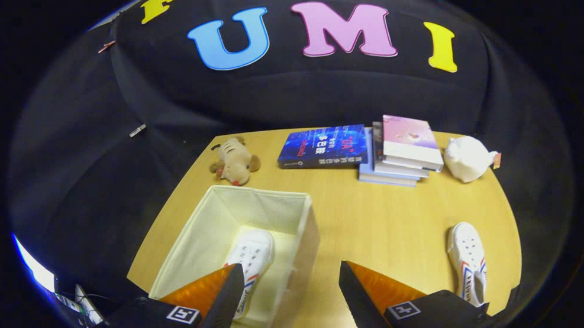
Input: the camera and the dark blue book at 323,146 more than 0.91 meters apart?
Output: no
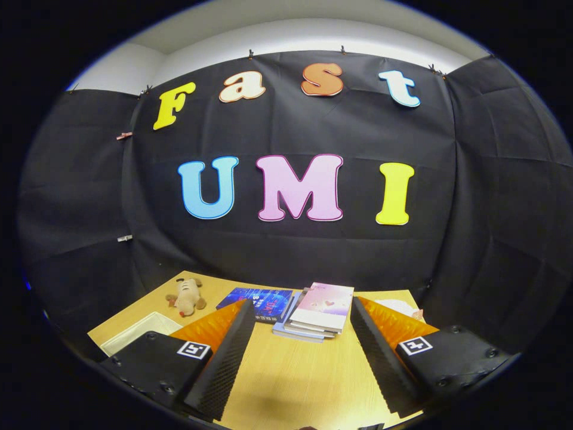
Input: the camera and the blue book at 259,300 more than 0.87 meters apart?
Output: no
